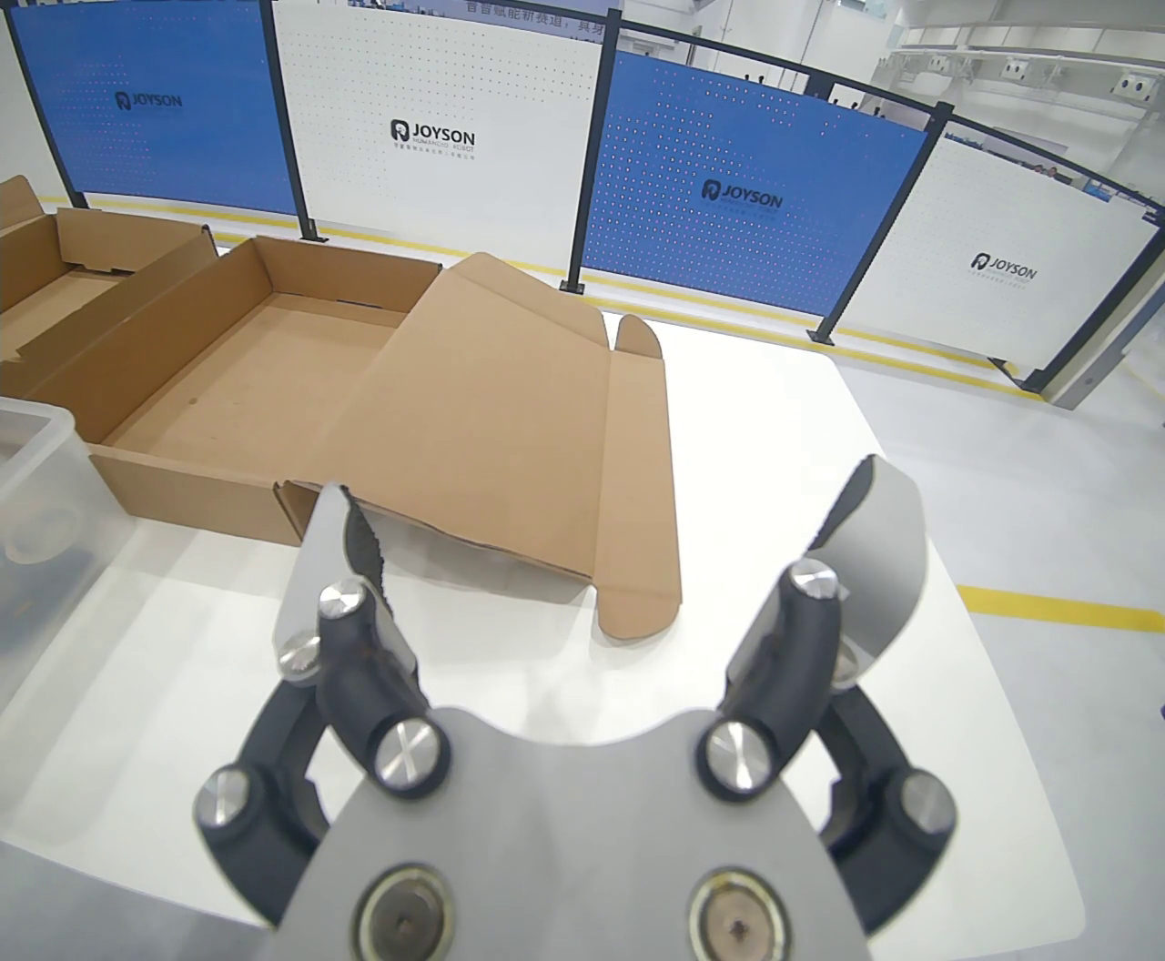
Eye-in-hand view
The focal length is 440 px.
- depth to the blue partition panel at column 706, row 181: 206 centimeters
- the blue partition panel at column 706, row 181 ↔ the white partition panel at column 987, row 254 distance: 150 centimeters
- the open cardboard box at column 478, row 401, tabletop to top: 7 centimeters
